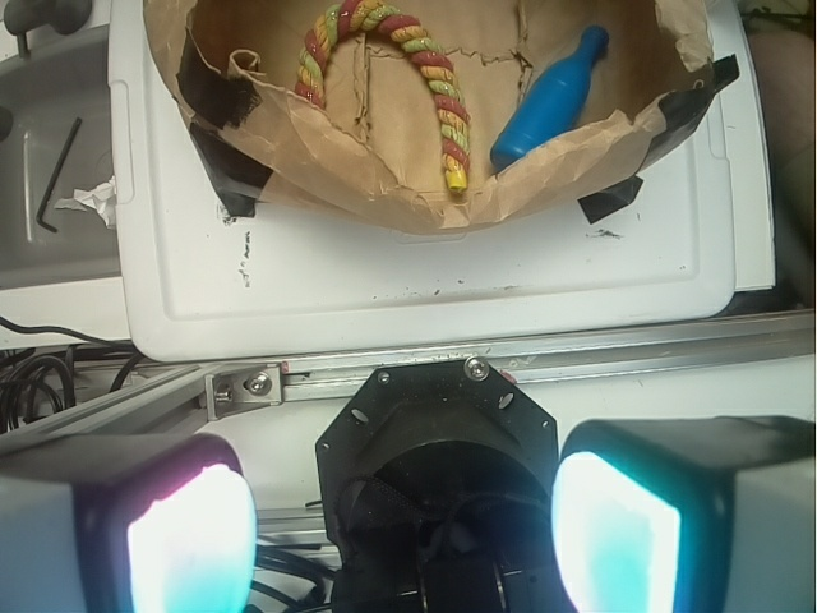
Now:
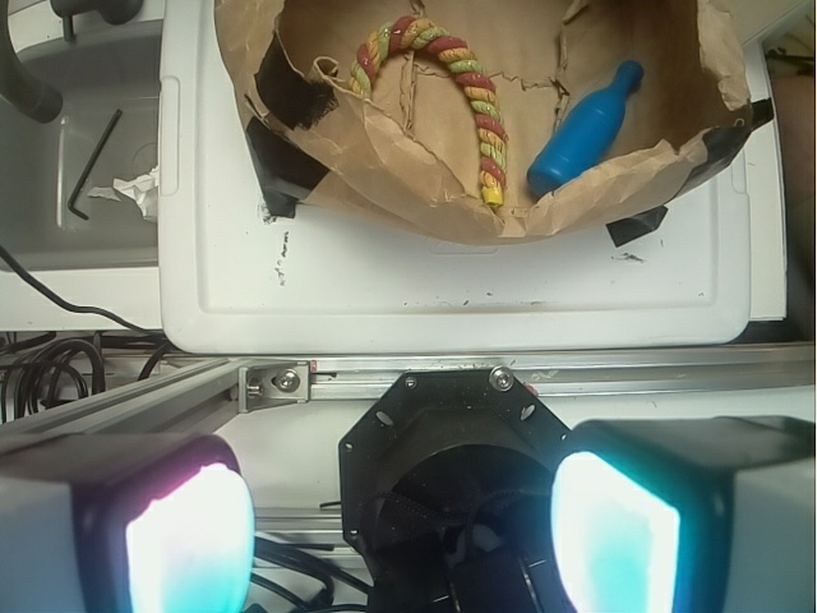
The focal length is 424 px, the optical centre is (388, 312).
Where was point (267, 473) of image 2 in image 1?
[252, 474]
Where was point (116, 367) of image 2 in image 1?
[90, 380]
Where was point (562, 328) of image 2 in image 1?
[537, 312]
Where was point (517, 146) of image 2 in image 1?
[480, 125]
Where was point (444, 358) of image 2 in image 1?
[418, 350]
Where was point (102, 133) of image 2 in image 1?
[64, 143]
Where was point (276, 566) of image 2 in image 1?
[260, 568]
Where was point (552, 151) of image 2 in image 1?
[513, 128]
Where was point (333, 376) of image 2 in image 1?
[306, 375]
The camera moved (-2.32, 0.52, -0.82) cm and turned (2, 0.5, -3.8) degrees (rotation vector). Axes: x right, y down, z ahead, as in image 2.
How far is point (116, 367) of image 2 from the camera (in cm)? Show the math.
Same point in image 1: (90, 380)
Lens distortion: too large to triangulate
Estimated depth ≈ 29.7 cm
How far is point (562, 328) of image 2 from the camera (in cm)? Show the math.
Same point in image 1: (537, 312)
Lens distortion: small
Without the rotation = (537, 312) rotated by (-2, -0.5, 3.8) degrees = (532, 337)
Shift in x = 532 - 562 = -30 px
Pixels from centre = 532 - 388 = 144 px
Depth = (focal length × move right - pixels from centre × move ahead) / shift = (424 × (-2.32) - 144 × (-0.82)) / (-30) = (-983.68 - (-118.08)) / (-30) = -865.6 / (-30) = 28.9 cm
